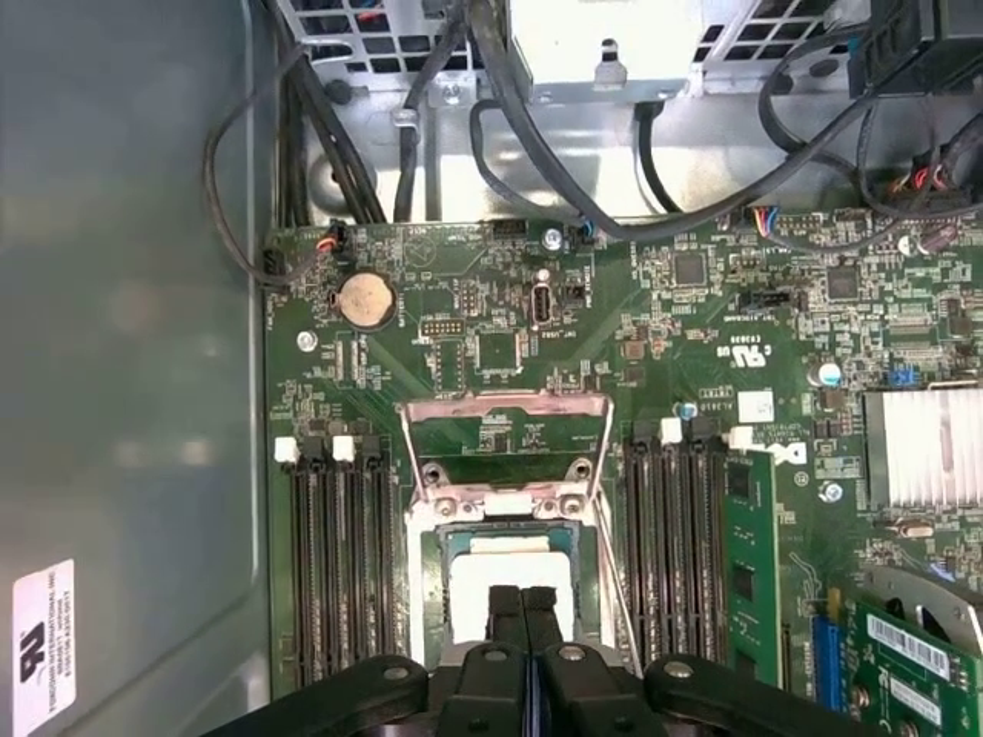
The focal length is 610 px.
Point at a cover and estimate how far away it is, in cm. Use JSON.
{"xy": [510, 406], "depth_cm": 21.8}
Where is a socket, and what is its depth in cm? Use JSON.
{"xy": [429, 571], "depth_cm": 22.4}
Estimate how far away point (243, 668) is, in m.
0.208
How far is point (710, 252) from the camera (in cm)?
23.1
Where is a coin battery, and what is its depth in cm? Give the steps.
Position in the image: (367, 300)
Edges: (345, 279), (388, 321)
Size in pixels = √((388 − 345)² + (321 − 279)²) = 60 px
Real size ≈ 2.2 cm
Distance = focal length × real size ÷ size in pixels = 610 × 2.2 ÷ 60 = 22.4 cm
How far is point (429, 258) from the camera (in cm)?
23.2
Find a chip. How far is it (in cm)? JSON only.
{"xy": [461, 598], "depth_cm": 21.8}
